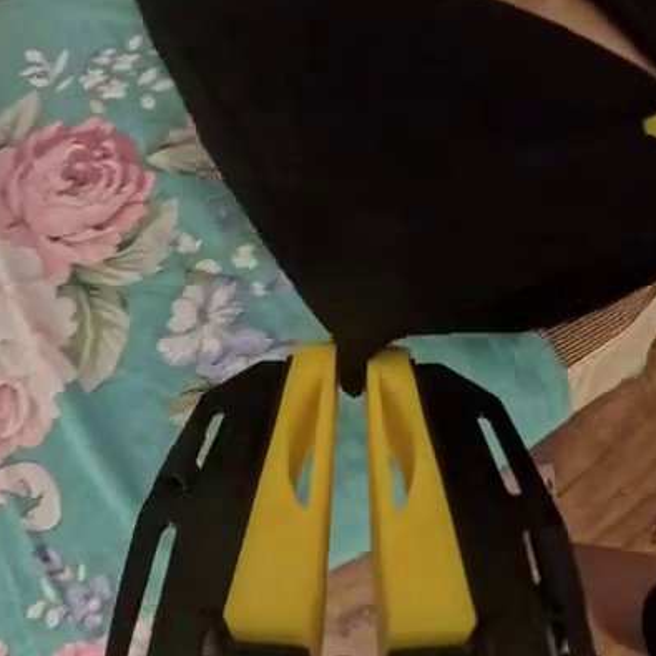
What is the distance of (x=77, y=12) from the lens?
1.508 ft

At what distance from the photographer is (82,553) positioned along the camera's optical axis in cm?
35.0

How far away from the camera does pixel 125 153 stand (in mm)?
423

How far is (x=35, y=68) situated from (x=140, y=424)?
43.2 cm

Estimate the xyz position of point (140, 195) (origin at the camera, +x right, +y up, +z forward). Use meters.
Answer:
(-0.179, 0.126, 0.415)

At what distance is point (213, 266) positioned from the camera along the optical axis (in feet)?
1.32

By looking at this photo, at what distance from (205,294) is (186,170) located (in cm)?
12.7

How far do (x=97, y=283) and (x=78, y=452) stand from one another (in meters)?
0.15

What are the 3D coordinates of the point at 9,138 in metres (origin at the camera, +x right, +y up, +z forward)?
(-0.349, 0.209, 0.420)

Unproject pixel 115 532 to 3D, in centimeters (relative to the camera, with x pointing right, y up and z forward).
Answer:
(-18.6, -17.3, 35.5)

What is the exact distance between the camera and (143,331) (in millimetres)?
390

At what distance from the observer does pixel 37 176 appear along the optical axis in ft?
1.36

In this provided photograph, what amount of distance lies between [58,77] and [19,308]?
0.883ft

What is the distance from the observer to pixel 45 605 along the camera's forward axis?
337 millimetres

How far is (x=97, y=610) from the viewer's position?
1.113 ft

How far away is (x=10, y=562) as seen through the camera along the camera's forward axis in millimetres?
343

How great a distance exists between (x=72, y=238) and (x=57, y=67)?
23.0 cm
